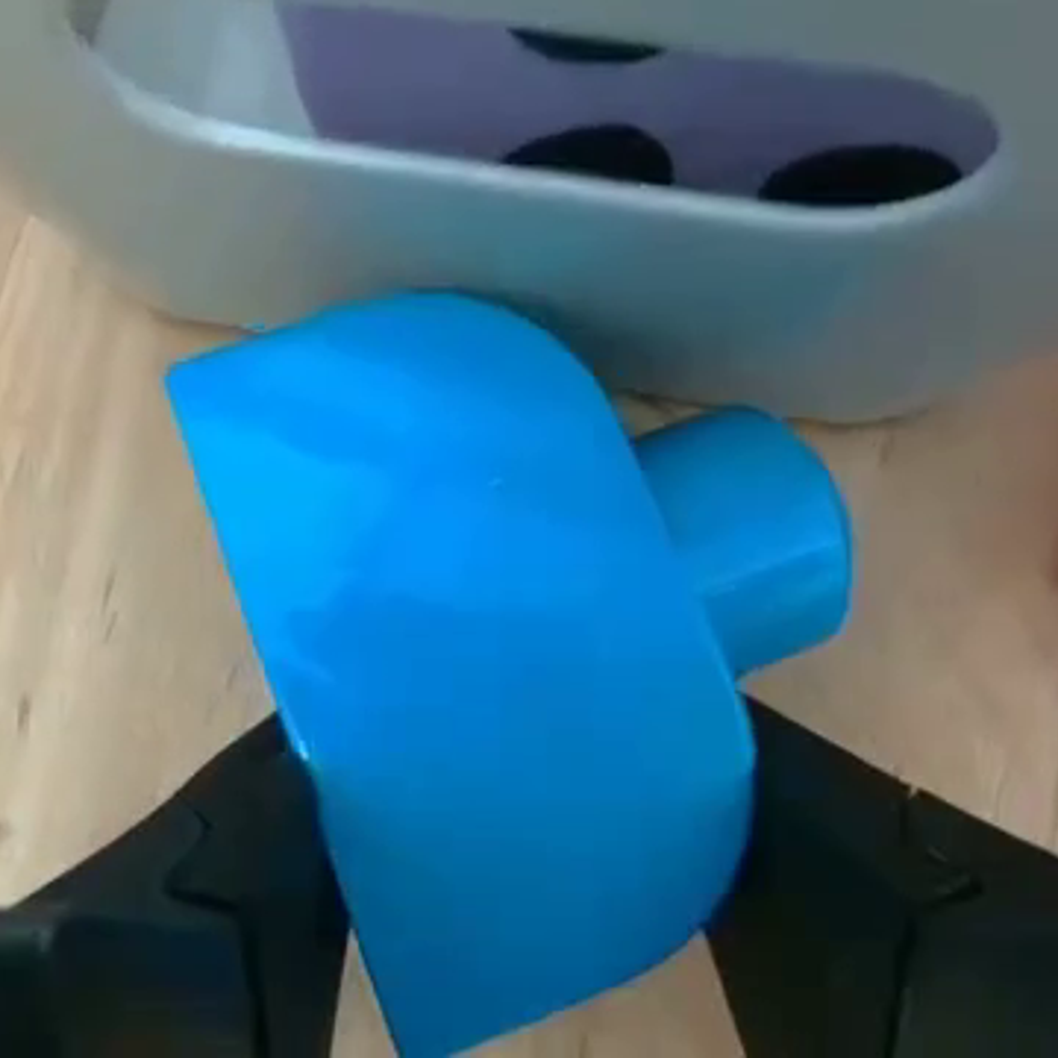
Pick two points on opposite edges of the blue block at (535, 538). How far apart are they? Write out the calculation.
Physical size ≈ 6.1 cm
Opposite edges: (452, 298), (677, 948)
Apparent size = √((677 - 452)² + (948 - 298)²) = 688 px
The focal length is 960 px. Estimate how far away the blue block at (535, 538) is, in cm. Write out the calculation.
Distance from the camera = focal length × physical size / apparent size = 960 × 6.1 / 688 = 8.5 cm
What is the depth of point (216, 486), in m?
0.09
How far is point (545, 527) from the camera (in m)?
0.08
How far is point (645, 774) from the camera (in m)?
0.08
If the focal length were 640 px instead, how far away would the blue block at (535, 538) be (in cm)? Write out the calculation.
Distance from the camera = focal length × physical size / apparent size = 640 × 6.1 / 688 = 5.7 cm
